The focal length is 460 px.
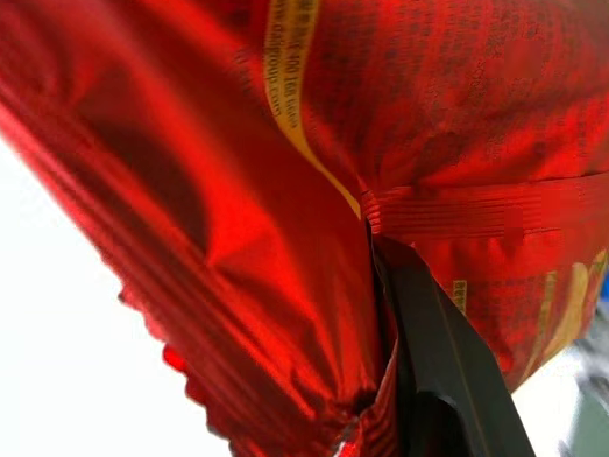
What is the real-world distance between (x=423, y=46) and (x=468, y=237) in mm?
47

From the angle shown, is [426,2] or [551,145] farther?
[551,145]

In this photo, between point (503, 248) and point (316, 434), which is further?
point (503, 248)

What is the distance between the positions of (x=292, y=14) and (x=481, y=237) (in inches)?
2.67

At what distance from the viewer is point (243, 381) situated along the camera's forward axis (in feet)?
0.22

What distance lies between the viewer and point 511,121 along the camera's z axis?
10.0 centimetres

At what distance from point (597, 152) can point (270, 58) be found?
0.09 meters

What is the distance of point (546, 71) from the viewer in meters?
0.10

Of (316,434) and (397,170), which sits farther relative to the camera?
(397,170)

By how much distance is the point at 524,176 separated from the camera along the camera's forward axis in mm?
108

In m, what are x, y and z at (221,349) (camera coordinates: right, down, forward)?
(-0.012, 0.017, 0.068)

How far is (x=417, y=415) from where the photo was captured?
0.06 metres

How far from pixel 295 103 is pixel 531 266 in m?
0.07

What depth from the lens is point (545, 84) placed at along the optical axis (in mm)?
99

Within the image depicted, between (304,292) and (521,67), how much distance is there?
0.220 ft

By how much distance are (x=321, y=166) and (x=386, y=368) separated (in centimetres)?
3.6

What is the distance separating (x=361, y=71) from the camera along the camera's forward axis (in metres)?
0.08

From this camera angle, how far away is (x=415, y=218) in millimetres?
105

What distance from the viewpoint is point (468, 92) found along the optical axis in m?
0.09

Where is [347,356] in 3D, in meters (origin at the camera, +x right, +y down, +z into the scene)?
(0.006, 0.018, 0.067)

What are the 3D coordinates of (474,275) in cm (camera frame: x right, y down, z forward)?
(4.1, 1.1, 11.0)
